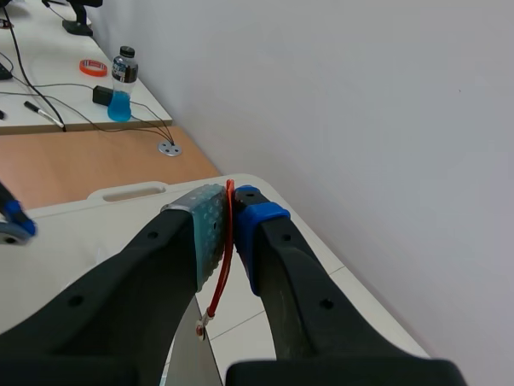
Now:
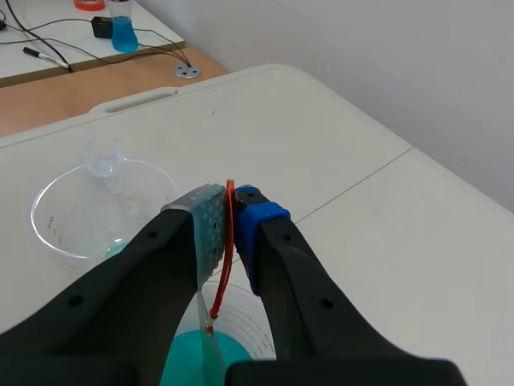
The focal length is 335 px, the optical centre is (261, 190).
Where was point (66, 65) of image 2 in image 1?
[62, 124]
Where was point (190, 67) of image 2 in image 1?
[173, 146]
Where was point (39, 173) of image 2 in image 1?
[42, 251]
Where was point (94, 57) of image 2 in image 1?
[88, 121]
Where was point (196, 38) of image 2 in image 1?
[183, 120]
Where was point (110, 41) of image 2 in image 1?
[106, 109]
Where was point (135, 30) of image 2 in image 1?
[131, 103]
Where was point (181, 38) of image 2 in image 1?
[169, 117]
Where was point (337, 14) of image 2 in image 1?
[303, 142]
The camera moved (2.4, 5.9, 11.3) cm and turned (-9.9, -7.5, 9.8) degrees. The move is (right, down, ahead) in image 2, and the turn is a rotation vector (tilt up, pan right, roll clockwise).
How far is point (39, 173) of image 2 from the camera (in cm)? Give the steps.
In image 1: (42, 251)
Lens distortion: small
With the camera's turn undone = (42, 251) rotated by (9.9, 7.5, -9.8) degrees = (111, 220)
Disparity in x = 111 - 39 = 72 px
Pixels from centre = 111 - 261 = -150 px
Depth = (focal length * move right - pixels from centre * move ahead) / disparity = (335 * 2.4 - (-150) * 11.3) / 72 = (804 - (-1695)) / 72 = 2499 / 72 = 34.7 cm
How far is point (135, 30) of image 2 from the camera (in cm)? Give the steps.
In image 1: (131, 103)
Lens distortion: small
With the camera's turn undone = (131, 103) rotated by (9.9, 7.5, -9.8) degrees = (156, 64)
Disparity in y = 64 - 30 = 34 px
Pixels from centre = 64 - 190 = -126 px
Depth = (focal length * move down - pixels from centre * move ahead) / disparity = (335 * 5.9 - (-126) * 11.3) / 34 = (1976.5 - (-1423.8)) / 34 = 3400.3 / 34 = 100.0 cm
